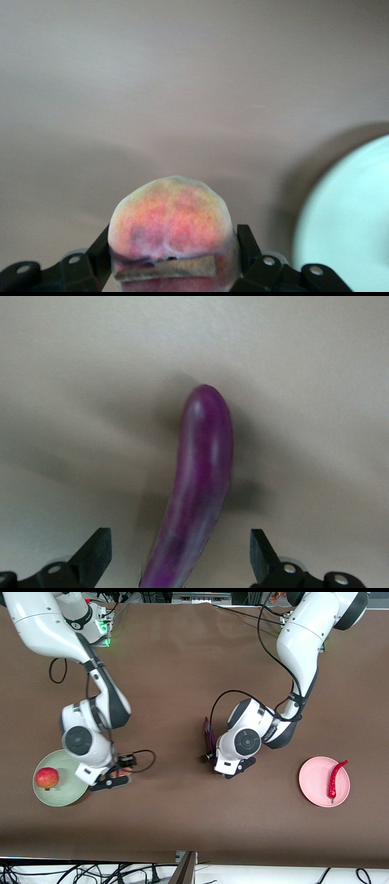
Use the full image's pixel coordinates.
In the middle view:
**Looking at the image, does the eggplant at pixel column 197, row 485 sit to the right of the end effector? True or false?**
True.

